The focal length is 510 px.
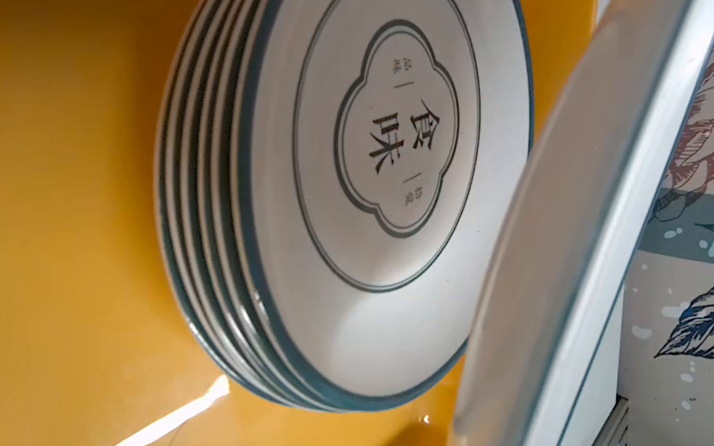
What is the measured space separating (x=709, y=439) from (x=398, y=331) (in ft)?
2.225

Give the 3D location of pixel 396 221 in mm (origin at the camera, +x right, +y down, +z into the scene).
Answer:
(17, -1, 212)

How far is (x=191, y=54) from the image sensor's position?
0.144 metres

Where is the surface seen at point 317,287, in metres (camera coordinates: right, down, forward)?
(-0.012, 0.020, 0.178)

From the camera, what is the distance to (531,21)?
0.859 feet

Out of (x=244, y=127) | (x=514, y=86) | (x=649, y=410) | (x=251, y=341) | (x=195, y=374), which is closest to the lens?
(x=244, y=127)

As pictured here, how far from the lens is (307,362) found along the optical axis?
0.160 meters

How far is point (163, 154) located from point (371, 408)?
0.345 ft

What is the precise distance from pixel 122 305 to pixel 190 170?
56 mm

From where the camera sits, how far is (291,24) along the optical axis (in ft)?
0.471

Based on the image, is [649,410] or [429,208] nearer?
[429,208]

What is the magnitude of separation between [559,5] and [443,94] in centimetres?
8.9

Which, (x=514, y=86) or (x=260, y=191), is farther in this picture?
(x=514, y=86)

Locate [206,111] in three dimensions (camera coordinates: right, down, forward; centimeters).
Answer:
(-3.7, -2.7, 13.7)

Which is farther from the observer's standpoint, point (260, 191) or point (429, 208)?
point (429, 208)

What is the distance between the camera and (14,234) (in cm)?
14.9

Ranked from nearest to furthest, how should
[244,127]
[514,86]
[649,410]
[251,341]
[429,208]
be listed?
1. [244,127]
2. [251,341]
3. [429,208]
4. [514,86]
5. [649,410]

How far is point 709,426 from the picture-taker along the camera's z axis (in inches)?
25.63

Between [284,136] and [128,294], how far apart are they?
6.8 cm

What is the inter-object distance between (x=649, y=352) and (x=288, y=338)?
2.311 ft

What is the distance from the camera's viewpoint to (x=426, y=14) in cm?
20.5

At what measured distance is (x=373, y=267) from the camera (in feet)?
0.671

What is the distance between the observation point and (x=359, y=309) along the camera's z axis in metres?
0.199
